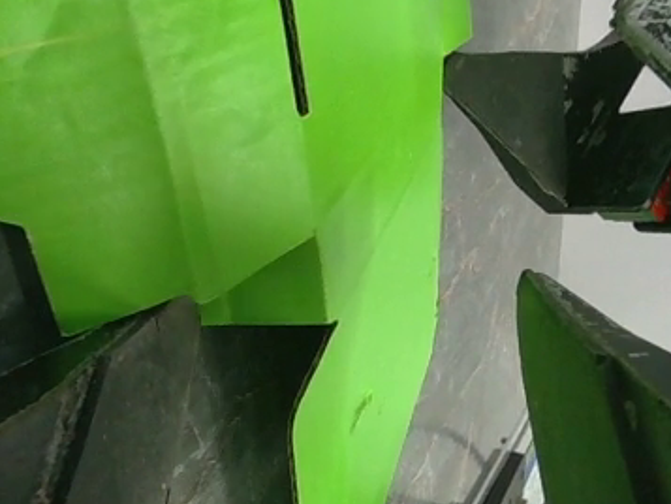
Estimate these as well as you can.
Need the closer of the spot at pixel (x=581, y=132) and the spot at pixel (x=459, y=205) to the camera.

The spot at pixel (x=581, y=132).

Determine the distance from the spot at pixel (x=581, y=132) to the spot at pixel (x=55, y=405). Answer in cm.

24.9 cm.

Compute the depth of the spot at pixel (x=158, y=14) in camera coordinates. Answer in cm.

10.4 cm.

